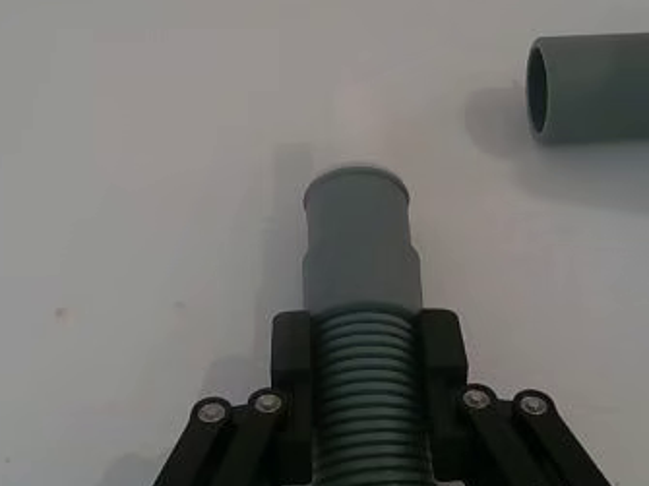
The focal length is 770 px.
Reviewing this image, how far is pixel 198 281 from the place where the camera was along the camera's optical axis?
151 mm

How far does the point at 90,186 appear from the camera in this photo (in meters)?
0.160

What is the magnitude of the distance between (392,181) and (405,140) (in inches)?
0.92

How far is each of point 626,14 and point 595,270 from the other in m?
0.096

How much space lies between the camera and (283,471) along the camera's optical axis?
0.419ft

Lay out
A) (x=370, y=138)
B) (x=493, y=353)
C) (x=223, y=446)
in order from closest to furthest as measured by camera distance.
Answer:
(x=223, y=446)
(x=493, y=353)
(x=370, y=138)

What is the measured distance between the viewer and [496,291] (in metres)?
0.158

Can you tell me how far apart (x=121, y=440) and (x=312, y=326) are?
40 mm

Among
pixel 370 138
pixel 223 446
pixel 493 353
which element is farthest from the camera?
pixel 370 138

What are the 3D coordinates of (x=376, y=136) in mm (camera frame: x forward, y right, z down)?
(179, 12, -25)

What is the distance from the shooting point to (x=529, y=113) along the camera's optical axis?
0.187 metres

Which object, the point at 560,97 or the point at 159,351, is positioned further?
the point at 560,97

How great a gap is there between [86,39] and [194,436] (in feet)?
0.357

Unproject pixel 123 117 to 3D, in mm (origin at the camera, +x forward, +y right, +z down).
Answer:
(173, -45, -28)

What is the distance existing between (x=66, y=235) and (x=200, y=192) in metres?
0.029

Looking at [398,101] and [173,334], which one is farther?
[398,101]

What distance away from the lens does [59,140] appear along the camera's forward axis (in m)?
0.166

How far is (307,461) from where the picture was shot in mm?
127

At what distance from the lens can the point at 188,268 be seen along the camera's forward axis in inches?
5.99

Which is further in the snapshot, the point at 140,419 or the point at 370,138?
the point at 370,138

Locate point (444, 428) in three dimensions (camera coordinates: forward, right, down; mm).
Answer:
(127, 20, 31)

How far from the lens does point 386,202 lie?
6.12 inches

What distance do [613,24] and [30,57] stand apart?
157mm
